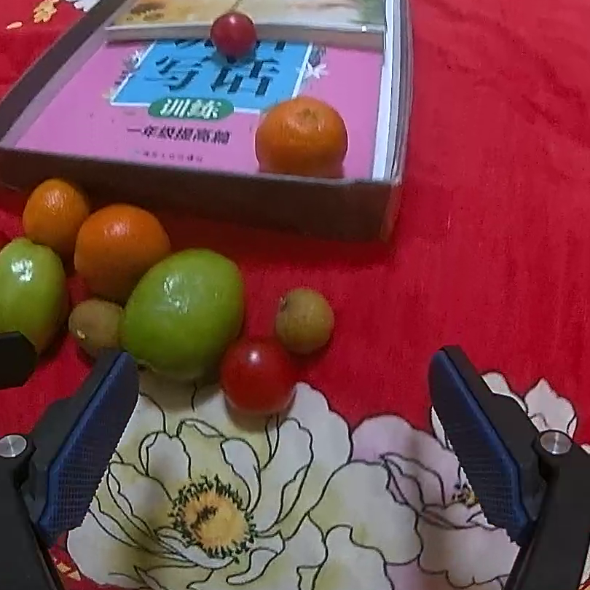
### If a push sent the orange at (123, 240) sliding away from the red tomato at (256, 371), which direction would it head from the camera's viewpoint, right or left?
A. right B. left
B

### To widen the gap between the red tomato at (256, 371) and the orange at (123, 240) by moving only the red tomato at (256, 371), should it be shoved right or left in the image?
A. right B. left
A

